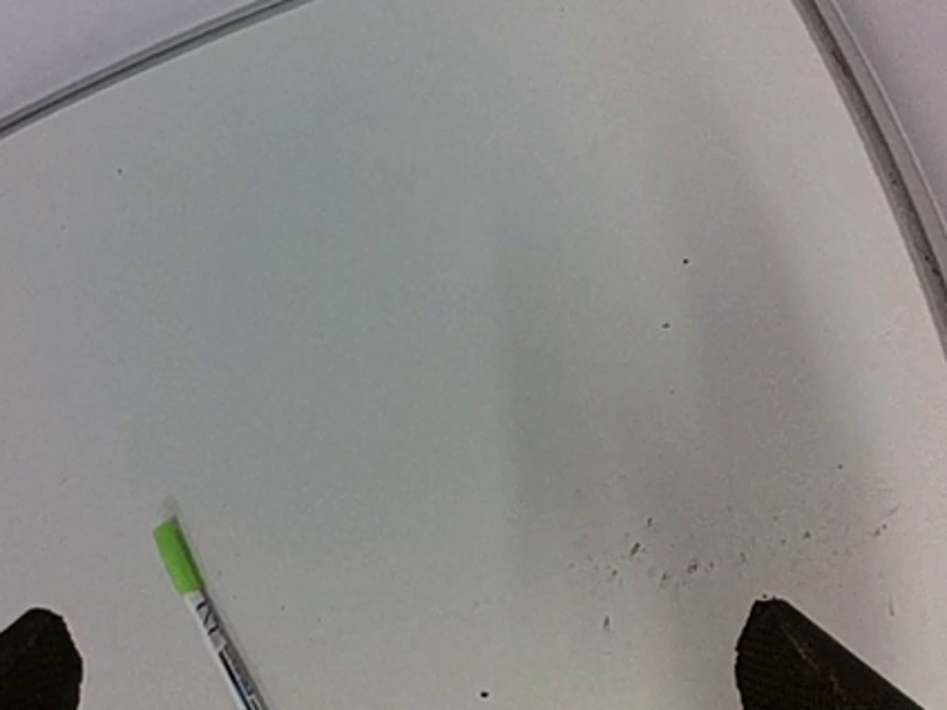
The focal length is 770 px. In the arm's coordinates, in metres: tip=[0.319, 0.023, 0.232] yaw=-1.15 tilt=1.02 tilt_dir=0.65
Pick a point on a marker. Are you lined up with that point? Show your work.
Marker: at (173, 548)
Spot straight below the gripper: (616, 650)
Gap right in the picture ~ -0.227 m
Gap up in the picture ~ 0.057 m
Picture right, in the arm's axes = (cos(yaw), sin(yaw)) = (cos(-1.15), sin(-1.15)) = (0.408, -0.913)
Picture up, in the arm's axes = (-sin(yaw), cos(yaw)) = (0.913, 0.408)
Move = gap right * picture right + gap up * picture up = -0.227 * (0.408, -0.913) + 0.057 * (0.913, 0.408) = (-0.041, 0.231) m
New position = tip + move = (0.319, 0.023) + (-0.041, 0.231) = (0.278, 0.254) m
Distance to move = sqrt((-0.041)**2 + 0.231**2) = 0.235 m
Lined up (within 0.02 m)? 0.235 >= 0.02, so no
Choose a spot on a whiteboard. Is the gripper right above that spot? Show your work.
Whiteboard: at (485, 289)
Spot straight below the gripper: (616, 650)
Gap right in the picture ~ -0.048 m
Gap up in the picture ~ 0.178 m
Picture right, in the arm's axes = (cos(yaw), sin(yaw)) = (cos(-1.15), sin(-1.15)) = (0.408, -0.913)
Picture up, in the arm's axes = (-sin(yaw), cos(yaw)) = (0.913, 0.408)
Move = gap right * picture right + gap up * picture up = -0.048 * (0.408, -0.913) + 0.178 * (0.913, 0.408) = (0.143, 0.116) m
New position = tip + move = (0.319, 0.023) + (0.143, 0.116) = (0.462, 0.139) m
Distance to move = sqrt(0.143**2 + 0.116**2) = 0.184 m
Lined up (within 0.02 m)? 0.184 >= 0.02, so no
